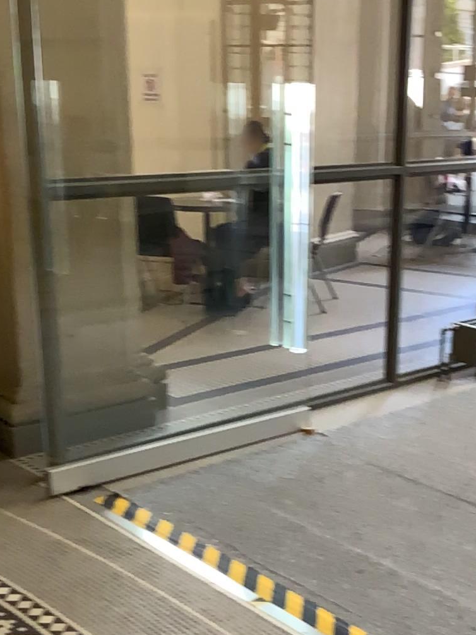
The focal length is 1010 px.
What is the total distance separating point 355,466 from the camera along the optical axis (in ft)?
13.8

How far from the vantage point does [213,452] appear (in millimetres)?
4457

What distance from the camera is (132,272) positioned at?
16.2 ft

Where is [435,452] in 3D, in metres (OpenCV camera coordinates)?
(0.87, 0.59, 4.36)

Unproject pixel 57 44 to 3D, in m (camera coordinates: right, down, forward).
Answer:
(-0.72, -1.09, 4.27)

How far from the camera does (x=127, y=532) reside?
141 inches

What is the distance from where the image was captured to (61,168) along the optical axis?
14.2ft

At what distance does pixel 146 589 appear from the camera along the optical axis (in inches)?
125

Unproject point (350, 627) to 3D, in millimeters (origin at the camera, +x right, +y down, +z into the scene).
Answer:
(329, 912, 2898)

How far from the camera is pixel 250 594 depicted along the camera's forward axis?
3117mm

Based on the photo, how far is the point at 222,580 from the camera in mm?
3211

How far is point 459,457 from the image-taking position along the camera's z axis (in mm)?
4292
